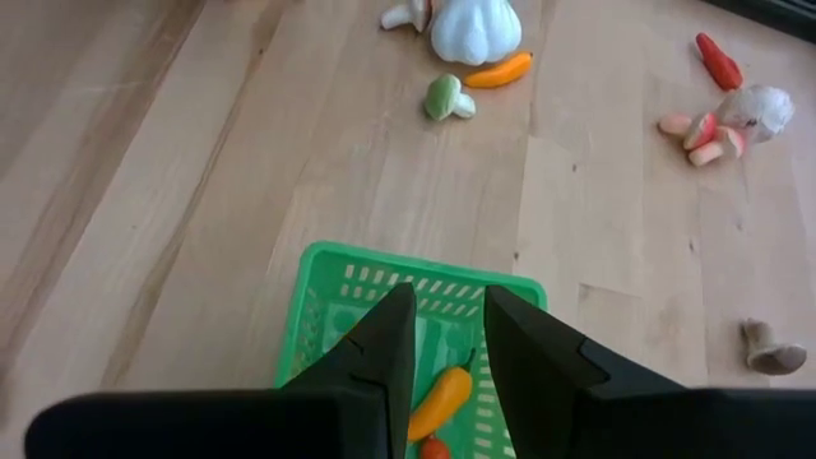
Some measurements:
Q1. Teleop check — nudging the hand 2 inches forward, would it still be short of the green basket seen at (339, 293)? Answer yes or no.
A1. yes

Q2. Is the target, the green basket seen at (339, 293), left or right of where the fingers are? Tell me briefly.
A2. Confirmed: left.

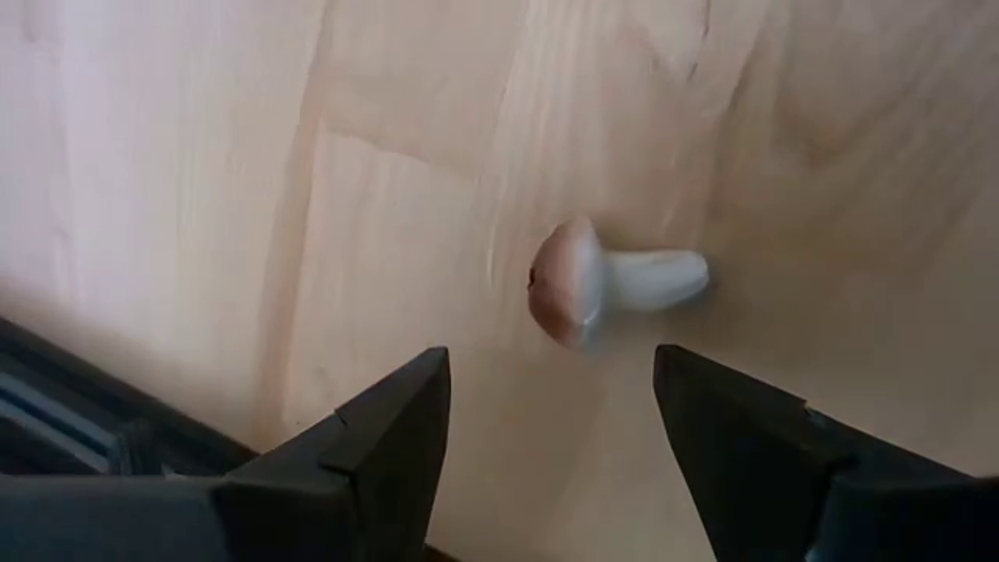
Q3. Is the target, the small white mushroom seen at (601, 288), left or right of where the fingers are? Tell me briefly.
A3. Confirmed: right.

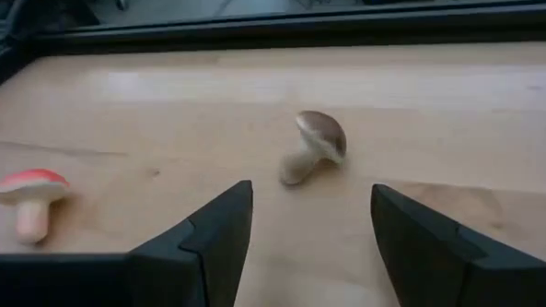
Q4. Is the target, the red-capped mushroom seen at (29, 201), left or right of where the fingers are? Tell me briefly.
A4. Confirmed: left.

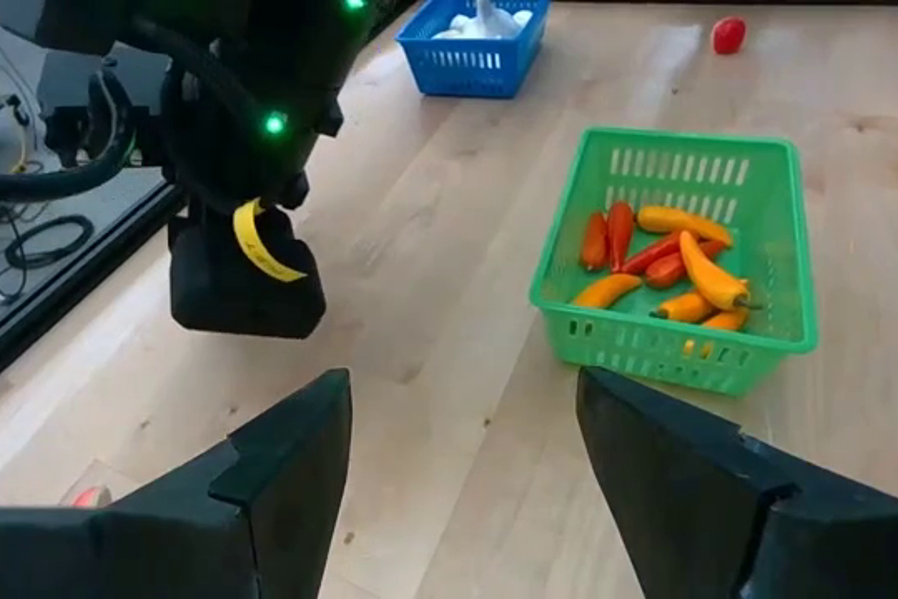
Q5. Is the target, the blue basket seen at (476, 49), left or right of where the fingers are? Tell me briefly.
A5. Confirmed: right.

